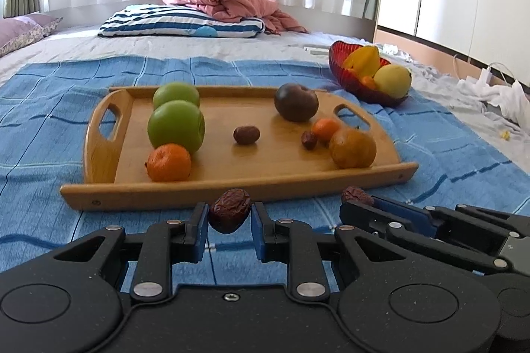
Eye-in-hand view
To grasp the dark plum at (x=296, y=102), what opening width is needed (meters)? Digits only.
0.064
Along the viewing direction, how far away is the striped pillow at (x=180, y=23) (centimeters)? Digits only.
101.5
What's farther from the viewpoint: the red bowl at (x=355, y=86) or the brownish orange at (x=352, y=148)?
red bowl
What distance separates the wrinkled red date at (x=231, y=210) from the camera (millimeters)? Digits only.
145
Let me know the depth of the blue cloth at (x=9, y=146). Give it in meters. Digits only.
0.265
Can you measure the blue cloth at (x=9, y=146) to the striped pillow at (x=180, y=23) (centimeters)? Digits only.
89.0
